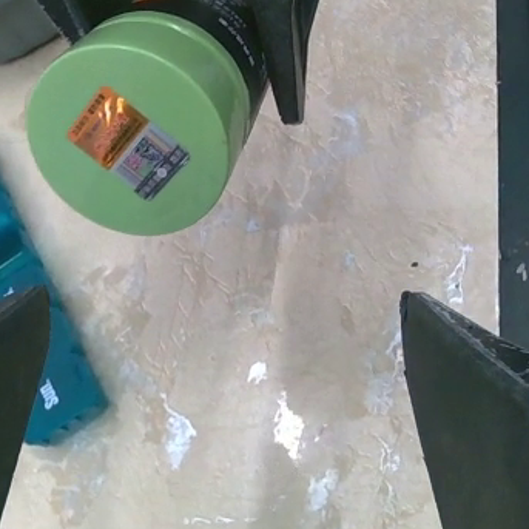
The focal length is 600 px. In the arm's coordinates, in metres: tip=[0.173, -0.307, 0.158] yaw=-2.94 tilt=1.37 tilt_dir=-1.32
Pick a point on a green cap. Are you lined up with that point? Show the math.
Green cap: at (139, 117)
Where the gripper would land if it went straight down: (321, 420)
Error right in the image: about -0.009 m
Error up in the image: about 0.032 m
Image right, in the arm's axes = (cos(yaw), sin(yaw)) = (cos(-2.94), sin(-2.94)) = (-0.980, -0.200)
Image up, in the arm's axes = (-sin(yaw), cos(yaw)) = (0.200, -0.980)
Move = error right * image right + error up * image up = -0.009 * (-0.980, -0.200) + 0.032 * (0.200, -0.980) = (0.015, -0.030) m
New position = tip + move = (0.173, -0.307) + (0.015, -0.030) = (0.188, -0.337) m
Distance to move = sqrt(0.015^2 + (-0.030)^2) = 0.034 m
Lined up (within 0.02 m)? 0.034 >= 0.02, so no
